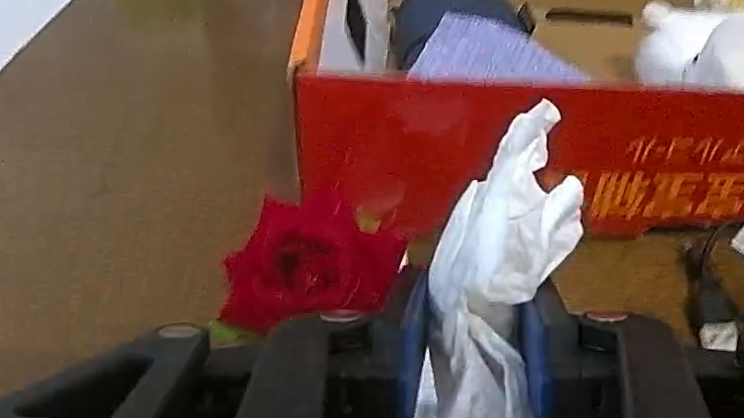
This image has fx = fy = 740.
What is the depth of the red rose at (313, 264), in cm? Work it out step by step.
Actual size ≈ 5.5 cm
Endpoints: (223, 267), (402, 263)
Size in pixels = √((402 − 223)² + (267 − 263)²) = 179 px
Depth = focal length × actual size / size in pixels = 740 × 5.5 / 179 = 22.7 cm
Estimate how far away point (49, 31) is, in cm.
41.3
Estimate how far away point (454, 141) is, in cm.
25.0
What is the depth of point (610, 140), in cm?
25.5
